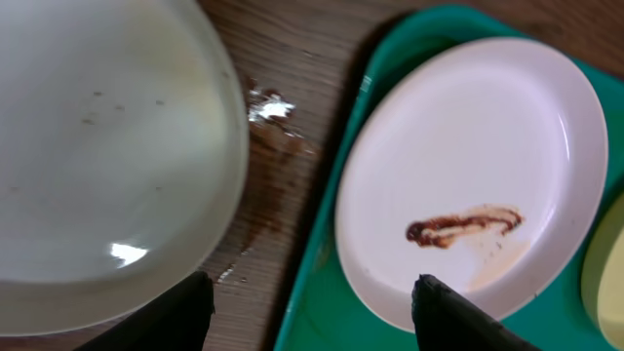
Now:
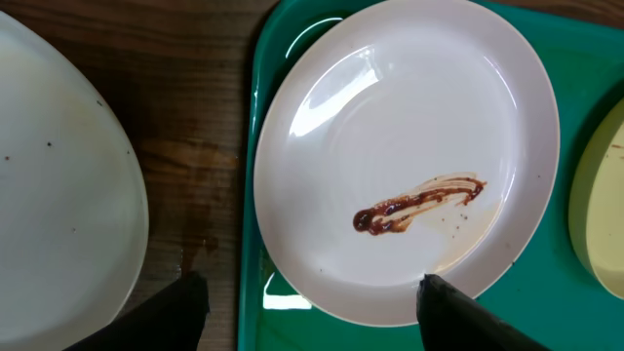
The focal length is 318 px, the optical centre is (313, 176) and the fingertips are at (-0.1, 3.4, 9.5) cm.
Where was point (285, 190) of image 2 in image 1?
[358, 190]
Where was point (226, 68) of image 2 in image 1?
[332, 66]
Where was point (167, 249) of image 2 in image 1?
[235, 223]
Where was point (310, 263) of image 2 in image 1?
[361, 261]
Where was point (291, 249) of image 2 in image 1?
[351, 245]
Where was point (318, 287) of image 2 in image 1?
[368, 284]
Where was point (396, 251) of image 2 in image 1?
[435, 264]
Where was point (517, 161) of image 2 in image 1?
[556, 204]
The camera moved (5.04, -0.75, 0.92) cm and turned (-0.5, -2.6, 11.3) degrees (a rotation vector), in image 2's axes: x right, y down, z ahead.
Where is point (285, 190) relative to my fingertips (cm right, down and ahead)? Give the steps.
Same point in image 1: (358, 190)
Lens distortion: small
Without the rotation = (358, 190) rotated by (0.5, 2.6, -11.3) degrees = (374, 177)
Shift in x = 374 - 285 = 89 px
Pixels from centre = 374 - 313 = 61 px
Depth = (focal length * move right - pixels from centre * move ahead) / shift = (318 * 5.04 - 61 * 0.92) / 89 = (1602.72 - 56.12) / 89 = 1546.6 / 89 = 17.4 cm
Right of the camera = (x - centre x) * depth / focal length = (285 - 313) * 17.4 / 318 = -1.5 cm
Down from the camera = (y - centre y) * depth / focal length = (190 - 176) * 17.4 / 318 = 0.8 cm
From the fingertips = (right, down, depth) - fingertips = (-1.5, 0.8, 17.4) - (-0.1, 3.4, 9.5) = (-1.4, -2.6, 7.9) cm
Between the fingers? no
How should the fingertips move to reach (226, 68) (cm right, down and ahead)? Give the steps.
Same point in image 1: (332, 66)
Lens distortion: small
Without the rotation = (332, 66) rotated by (0.5, 2.6, -11.3) degrees = (324, 60)
Shift in x = 324 - 226 = 98 px
Pixels from centre = 324 - 313 = 11 px
Depth = (focal length * move right - pixels from centre * move ahead) / shift = (318 * 5.04 - 11 * 0.92) / 98 = (1602.72 - 10.12) / 98 = 1592.6 / 98 = 16.3 cm
Right of the camera = (x - centre x) * depth / focal length = (226 - 313) * 16.3 / 318 = -4.5 cm
Down from the camera = (y - centre y) * depth / focal length = (68 - 176) * 16.3 / 318 = -5.5 cm
From the fingertips = (right, down, depth) - fingertips = (-4.5, -5.5, 16.3) - (-0.1, 3.4, 9.5) = (-4.4, -8.9, 6.8) cm
Between the fingers? no
